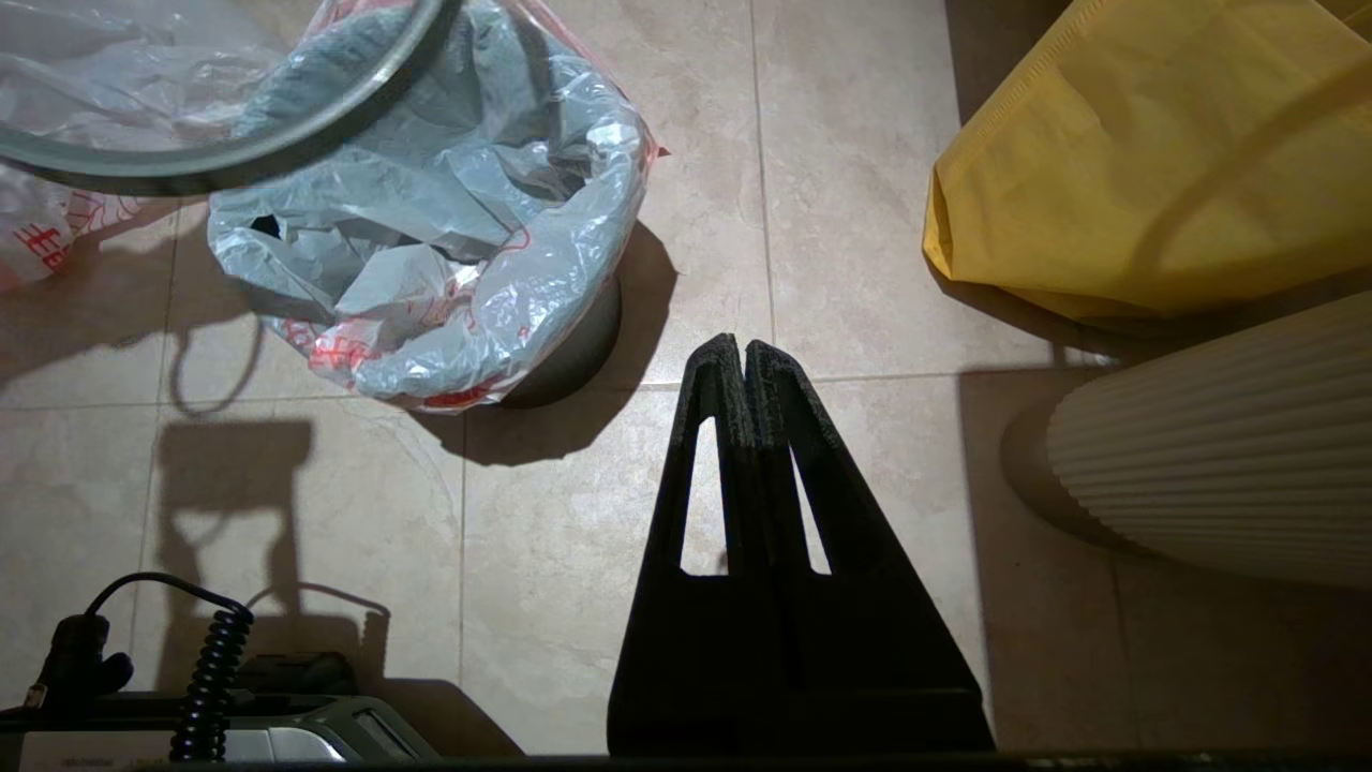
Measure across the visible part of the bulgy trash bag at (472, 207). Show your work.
Actual size ≈ 25.6 cm
Edges: (293, 345), (622, 93)
Apparent size = sqrt((622 - 293)^2 + (345 - 93)^2) = 414 px
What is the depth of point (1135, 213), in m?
0.49
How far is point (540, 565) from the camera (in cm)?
64.5
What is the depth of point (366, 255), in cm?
49.7
